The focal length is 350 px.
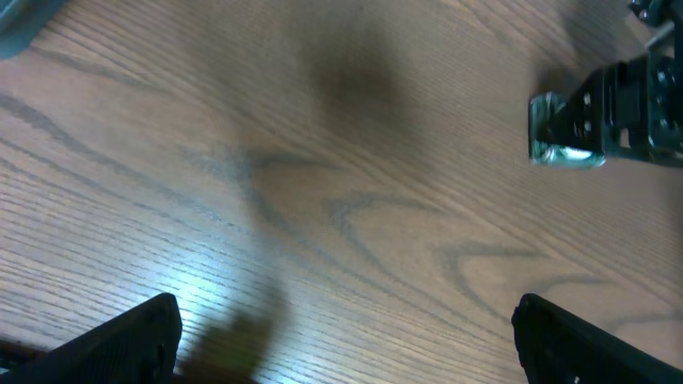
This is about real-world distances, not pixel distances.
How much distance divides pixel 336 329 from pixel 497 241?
16.9cm

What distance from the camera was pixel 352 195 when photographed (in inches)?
11.44

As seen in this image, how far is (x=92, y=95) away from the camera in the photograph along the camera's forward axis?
246 mm

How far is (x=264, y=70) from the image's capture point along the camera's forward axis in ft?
0.913

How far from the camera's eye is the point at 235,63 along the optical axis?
0.273m

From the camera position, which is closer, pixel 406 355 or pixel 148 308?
pixel 148 308

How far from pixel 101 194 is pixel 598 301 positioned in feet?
1.503

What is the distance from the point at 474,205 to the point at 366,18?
0.636ft

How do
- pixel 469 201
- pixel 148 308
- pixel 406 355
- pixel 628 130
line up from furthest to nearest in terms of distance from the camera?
pixel 469 201 → pixel 406 355 → pixel 628 130 → pixel 148 308

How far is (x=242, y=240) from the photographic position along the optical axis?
266 millimetres

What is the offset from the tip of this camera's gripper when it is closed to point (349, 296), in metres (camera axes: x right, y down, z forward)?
(0.006, 0.051, 0.189)

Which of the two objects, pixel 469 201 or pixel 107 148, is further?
pixel 469 201

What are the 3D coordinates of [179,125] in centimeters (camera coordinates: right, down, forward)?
(-12.3, -5.1, 25.9)

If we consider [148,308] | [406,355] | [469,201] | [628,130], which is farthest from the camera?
[469,201]

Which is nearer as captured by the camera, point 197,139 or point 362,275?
point 197,139

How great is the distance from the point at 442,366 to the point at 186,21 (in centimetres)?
35.5

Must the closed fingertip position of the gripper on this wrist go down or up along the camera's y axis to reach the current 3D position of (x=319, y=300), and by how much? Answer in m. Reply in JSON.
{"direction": "down", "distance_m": 0.052}

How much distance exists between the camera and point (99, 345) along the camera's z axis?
69mm

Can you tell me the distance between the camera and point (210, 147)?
264 millimetres

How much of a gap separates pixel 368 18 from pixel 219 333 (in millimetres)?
287

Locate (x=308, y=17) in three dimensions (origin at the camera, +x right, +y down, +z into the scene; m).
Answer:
(-0.029, -0.148, 0.291)

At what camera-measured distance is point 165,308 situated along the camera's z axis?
0.298 ft

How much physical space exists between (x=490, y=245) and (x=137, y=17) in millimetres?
349

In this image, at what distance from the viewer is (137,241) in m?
0.247

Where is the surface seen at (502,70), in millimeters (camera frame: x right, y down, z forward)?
(155, -119, 337)

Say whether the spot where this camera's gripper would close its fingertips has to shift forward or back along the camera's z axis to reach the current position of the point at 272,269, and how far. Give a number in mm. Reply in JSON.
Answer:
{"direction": "forward", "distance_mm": 175}

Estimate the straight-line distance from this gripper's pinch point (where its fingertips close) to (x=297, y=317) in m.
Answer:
0.192
